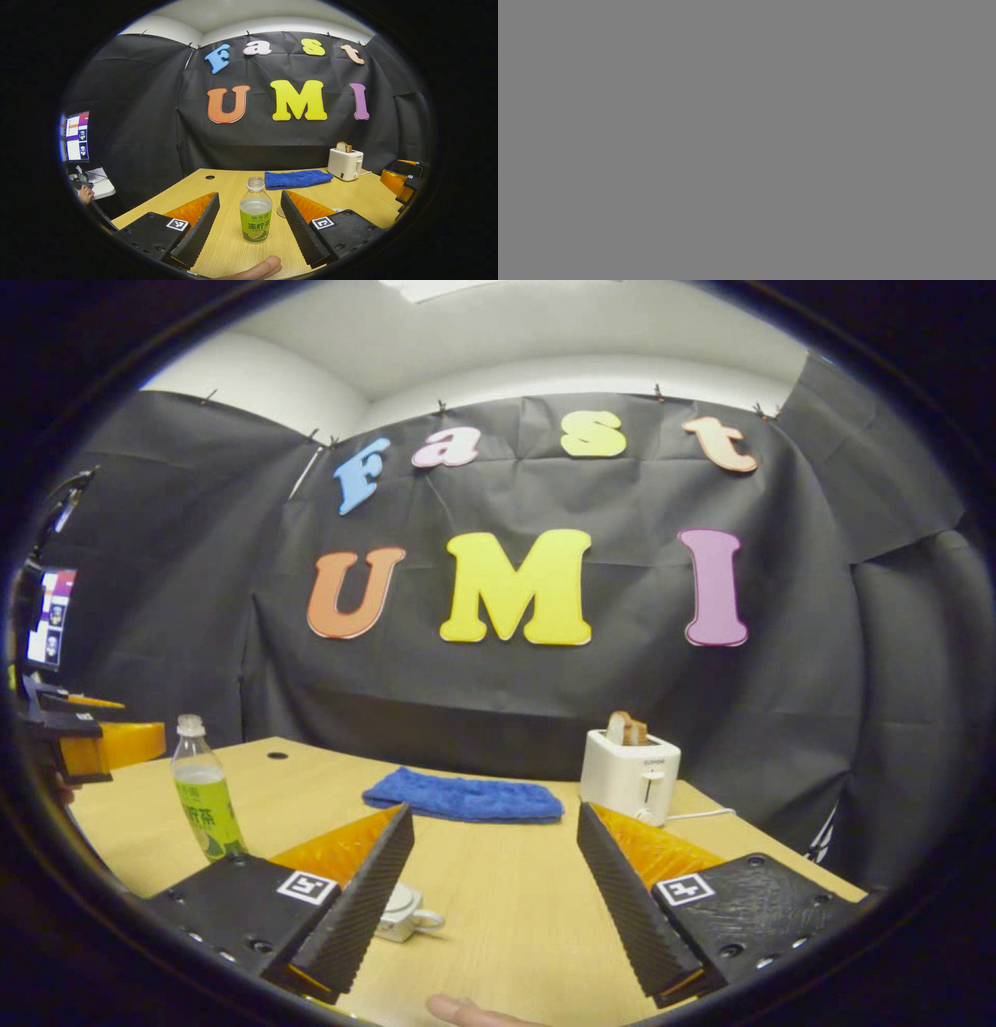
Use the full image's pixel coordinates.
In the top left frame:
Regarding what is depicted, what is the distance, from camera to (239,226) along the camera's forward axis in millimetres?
248

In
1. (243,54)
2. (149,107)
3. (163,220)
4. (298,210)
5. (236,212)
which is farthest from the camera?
(243,54)

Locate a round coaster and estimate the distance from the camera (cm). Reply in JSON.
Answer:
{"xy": [279, 212], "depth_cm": 30.0}

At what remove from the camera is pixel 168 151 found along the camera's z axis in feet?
2.362

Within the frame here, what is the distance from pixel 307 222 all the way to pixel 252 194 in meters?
0.108

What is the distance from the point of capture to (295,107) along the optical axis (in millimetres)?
668

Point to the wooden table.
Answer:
(350,198)

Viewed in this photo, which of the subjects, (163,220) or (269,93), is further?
(269,93)

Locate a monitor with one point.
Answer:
(76, 136)

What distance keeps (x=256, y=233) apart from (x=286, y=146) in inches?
22.79

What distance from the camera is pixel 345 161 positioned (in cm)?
46.5

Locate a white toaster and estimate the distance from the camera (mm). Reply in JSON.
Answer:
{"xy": [344, 165], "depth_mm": 469}

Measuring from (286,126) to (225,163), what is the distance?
17.88 inches

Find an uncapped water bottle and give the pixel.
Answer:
[255, 213]

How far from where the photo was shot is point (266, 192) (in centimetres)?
44.2

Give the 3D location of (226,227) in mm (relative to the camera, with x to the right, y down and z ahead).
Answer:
(-57, 244, 242)

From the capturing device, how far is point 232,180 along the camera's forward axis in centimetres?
57.0

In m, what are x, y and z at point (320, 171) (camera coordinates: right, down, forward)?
(0.380, 0.177, 0.563)

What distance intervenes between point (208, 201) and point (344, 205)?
43.3 centimetres

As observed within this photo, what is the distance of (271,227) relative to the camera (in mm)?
241

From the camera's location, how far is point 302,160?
2.279 feet

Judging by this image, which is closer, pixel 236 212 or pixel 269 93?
pixel 236 212

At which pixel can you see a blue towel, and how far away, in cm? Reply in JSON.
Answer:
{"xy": [298, 178], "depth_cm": 50.6}
